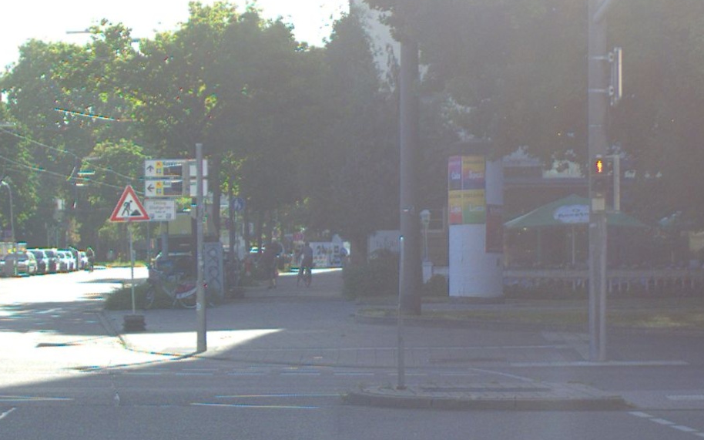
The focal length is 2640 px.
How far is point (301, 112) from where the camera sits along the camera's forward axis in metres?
75.4

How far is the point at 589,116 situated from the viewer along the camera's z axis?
150 ft

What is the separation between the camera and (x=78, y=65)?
3102 inches

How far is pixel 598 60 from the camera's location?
153ft

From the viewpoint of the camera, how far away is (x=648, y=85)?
44.9m

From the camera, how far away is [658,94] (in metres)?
50.4

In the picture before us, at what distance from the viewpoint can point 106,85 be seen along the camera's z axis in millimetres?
79276

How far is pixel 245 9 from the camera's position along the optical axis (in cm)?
7820
